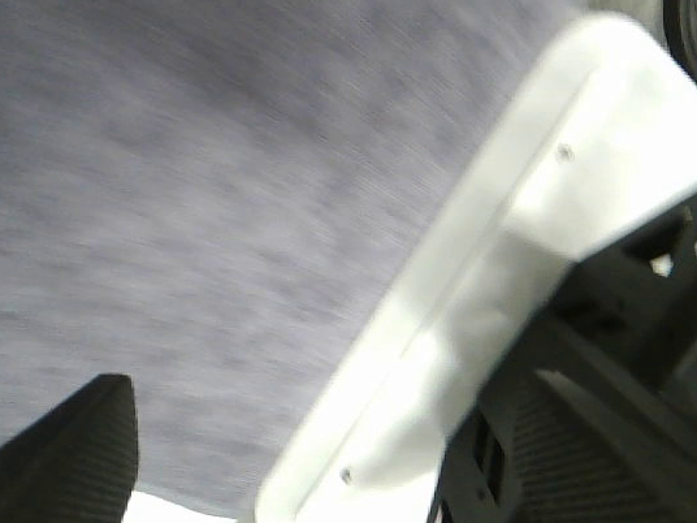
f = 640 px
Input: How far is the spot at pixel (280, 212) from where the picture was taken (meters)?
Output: 0.202 m
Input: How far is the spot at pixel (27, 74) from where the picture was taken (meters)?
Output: 0.159 m
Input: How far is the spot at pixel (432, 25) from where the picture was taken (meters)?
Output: 0.194 m
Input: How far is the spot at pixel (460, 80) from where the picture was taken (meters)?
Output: 0.206 m
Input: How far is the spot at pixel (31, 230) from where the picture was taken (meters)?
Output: 0.176 m
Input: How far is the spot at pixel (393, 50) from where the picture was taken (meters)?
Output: 0.193 m
